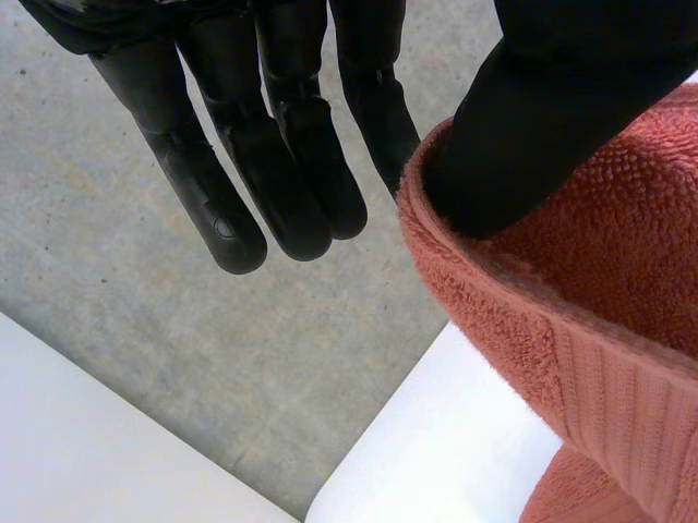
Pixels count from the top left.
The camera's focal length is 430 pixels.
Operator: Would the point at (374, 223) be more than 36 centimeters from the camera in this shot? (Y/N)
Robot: Y.
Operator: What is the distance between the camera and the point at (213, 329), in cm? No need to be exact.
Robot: Roughly 67 centimeters.
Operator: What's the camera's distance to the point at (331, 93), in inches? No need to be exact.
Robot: Roughly 27 inches.
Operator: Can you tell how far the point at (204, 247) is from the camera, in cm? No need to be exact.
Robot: Roughly 66 centimeters.
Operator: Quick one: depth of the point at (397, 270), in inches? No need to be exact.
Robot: Roughly 28 inches.
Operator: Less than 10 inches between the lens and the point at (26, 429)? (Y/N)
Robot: N.
